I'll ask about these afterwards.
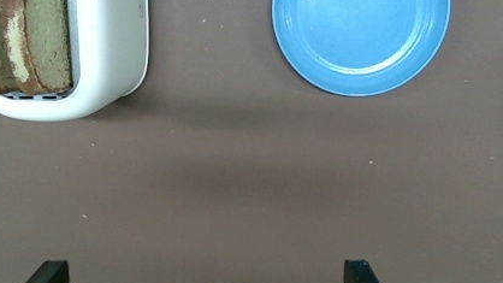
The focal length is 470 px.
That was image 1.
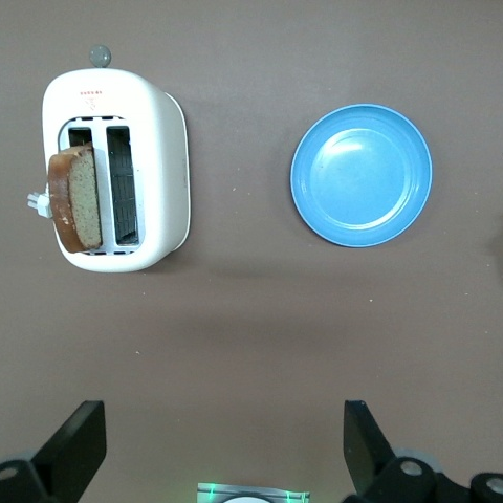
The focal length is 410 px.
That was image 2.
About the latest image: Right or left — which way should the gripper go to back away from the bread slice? Right.
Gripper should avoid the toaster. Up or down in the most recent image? Down.
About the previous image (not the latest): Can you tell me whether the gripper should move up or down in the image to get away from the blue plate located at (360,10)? Down.
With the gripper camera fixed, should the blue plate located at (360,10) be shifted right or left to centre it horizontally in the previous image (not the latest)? Left.
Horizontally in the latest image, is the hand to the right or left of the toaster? Right.
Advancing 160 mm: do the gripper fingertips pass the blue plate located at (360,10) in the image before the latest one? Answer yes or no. No.
